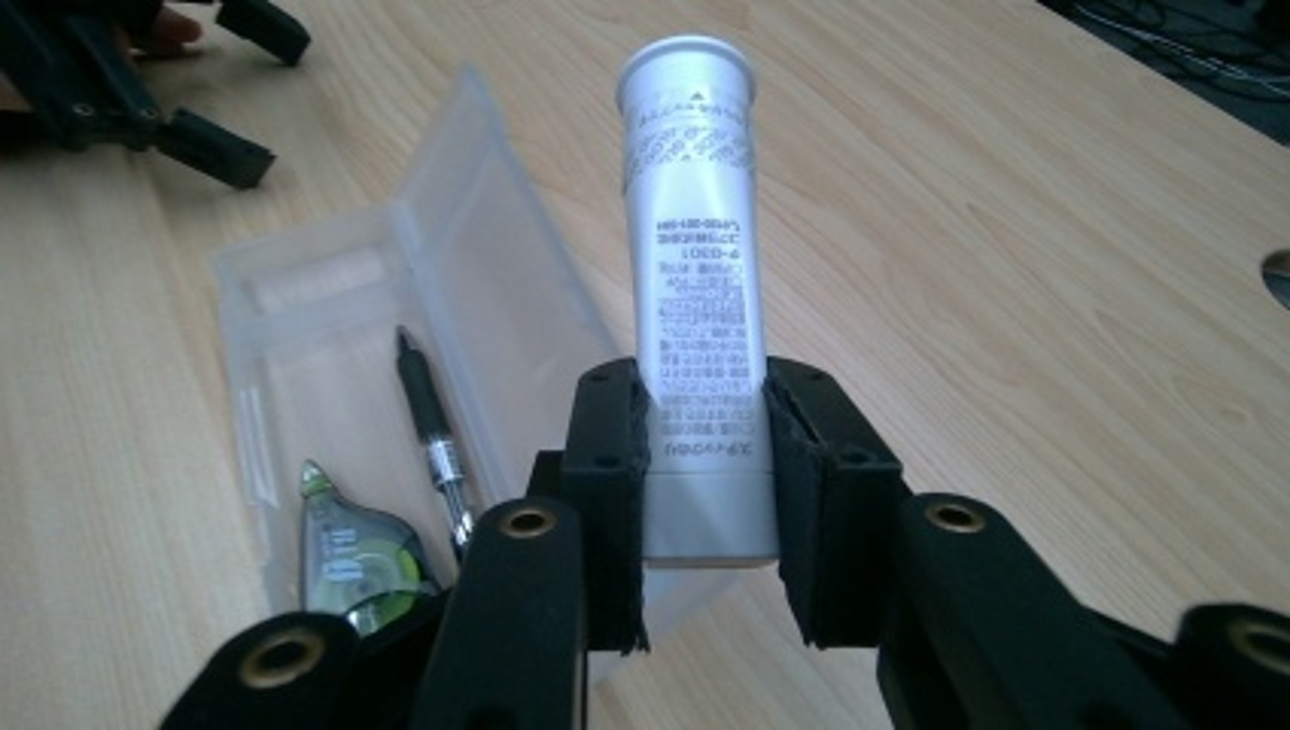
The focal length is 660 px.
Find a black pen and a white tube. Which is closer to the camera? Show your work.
Black pen: pixel (415, 369), depth ≈ 24.6 cm
White tube: pixel (692, 241), depth ≈ 10.1 cm
Compare the depths: 10.1 < 24.6
Closer: white tube
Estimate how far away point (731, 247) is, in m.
0.102
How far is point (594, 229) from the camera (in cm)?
30.1
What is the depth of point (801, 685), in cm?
20.3
